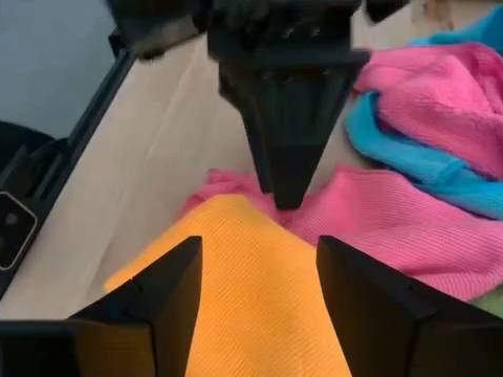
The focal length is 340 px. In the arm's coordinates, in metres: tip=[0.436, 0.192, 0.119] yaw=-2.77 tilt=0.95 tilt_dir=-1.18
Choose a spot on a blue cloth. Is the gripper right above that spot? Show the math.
Blue cloth: at (441, 174)
Going straight down, the gripper lands at: (257, 315)
Offset right in the image ≈ 0.129 m
Offset up in the image ≈ 0.091 m
Image right, in the arm's axes = (cos(yaw), sin(yaw)) = (cos(-2.77), sin(-2.77)) = (-0.932, -0.363)
Image up, in the arm's axes = (-sin(yaw), cos(yaw)) = (0.363, -0.932)
Move = offset right × image right + offset up × image up = 0.129 × (-0.932, -0.363) + 0.091 × (0.363, -0.932) = (-0.087, -0.132) m
Goal = tip + move = (0.436, 0.192) + (-0.087, -0.132) = (0.349, 0.060) m
Distance to move = √((-0.087)² + (-0.132)²) = 0.158 m
Lined up (within 0.02 m)? 0.158 ≥ 0.02, so no
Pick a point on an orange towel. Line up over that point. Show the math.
Orange towel: at (264, 335)
Going straight down, the gripper lands at: (257, 315)
Offset right in the image ≈ 0.003 m
Offset up in the image ≈ -0.010 m
Image right, in the arm's axes = (cos(yaw), sin(yaw)) = (cos(-2.77), sin(-2.77)) = (-0.932, -0.363)
Image up, in the arm's axes = (-sin(yaw), cos(yaw)) = (0.363, -0.932)
Move = offset right × image right + offset up × image up = 0.003 × (-0.932, -0.363) + (-0.010) × (0.363, -0.932) = (-0.006, 0.008) m
Goal = tip + move = (0.436, 0.192) + (-0.006, 0.008) = (0.430, 0.200) m
Distance to move = √((-0.006)² + 0.008²) = 0.010 m
Already lined up (within 0.02 m)? 0.010 < 0.02, so yes
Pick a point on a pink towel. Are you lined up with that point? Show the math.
Pink towel: at (451, 104)
Going straight down, the gripper lands at: (257, 315)
Offset right in the image ≈ 0.150 m
Offset up in the image ≈ 0.148 m
Image right, in the arm's axes = (cos(yaw), sin(yaw)) = (cos(-2.77), sin(-2.77)) = (-0.932, -0.363)
Image up, in the arm's axes = (-sin(yaw), cos(yaw)) = (0.363, -0.932)
Move = offset right × image right + offset up × image up = 0.150 × (-0.932, -0.363) + 0.148 × (0.363, -0.932) = (-0.086, -0.192) m
Goal = tip + move = (0.436, 0.192) + (-0.086, -0.192) = (0.350, 0.000) m
Distance to move = √((-0.086)² + (-0.192)²) = 0.210 m
Lined up (within 0.02 m)? 0.210 ≥ 0.02, so no
